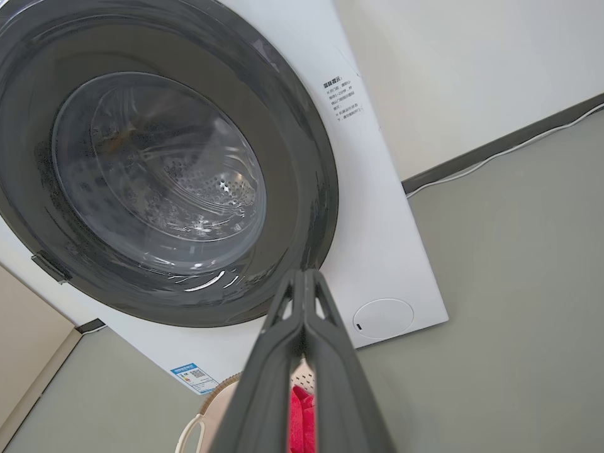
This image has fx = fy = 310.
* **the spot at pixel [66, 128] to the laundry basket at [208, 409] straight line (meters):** 0.463
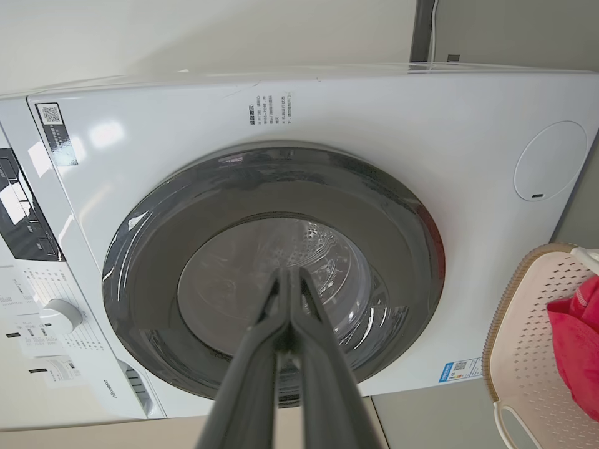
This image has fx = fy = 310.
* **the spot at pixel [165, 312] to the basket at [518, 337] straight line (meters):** 0.480
